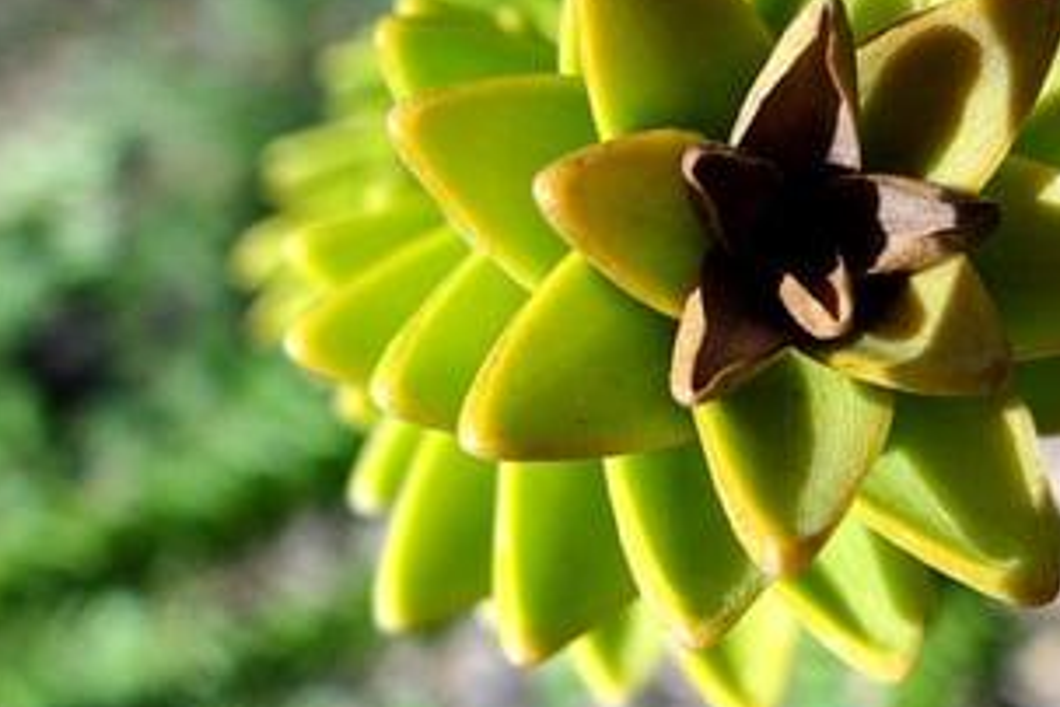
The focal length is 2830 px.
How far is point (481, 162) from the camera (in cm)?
23.9
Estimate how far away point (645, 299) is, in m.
0.240
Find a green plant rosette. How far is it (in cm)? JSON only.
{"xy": [610, 274], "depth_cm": 23.7}
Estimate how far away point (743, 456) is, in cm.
23.6
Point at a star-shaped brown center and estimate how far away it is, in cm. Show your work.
Location: (802, 218)
Edges: (704, 400), (844, 8)
Size in the image = √((844 − 704)² + (400 − 8)²) = 416 px
Physical size ≈ 3.6 cm
Distance from the camera = focal length × physical size / size in the image = 2830 × 3.6 / 416 = 24.5 cm
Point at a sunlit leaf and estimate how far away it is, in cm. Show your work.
Location: (575, 376)
Edges: (460, 421), (669, 337)
Size in the image = √((669 − 460)² + (421 − 337)²) = 225 px
Physical size ≈ 1.9 cm
Distance from the camera = focal length × physical size / size in the image = 2830 × 1.9 / 225 = 23.9 cm
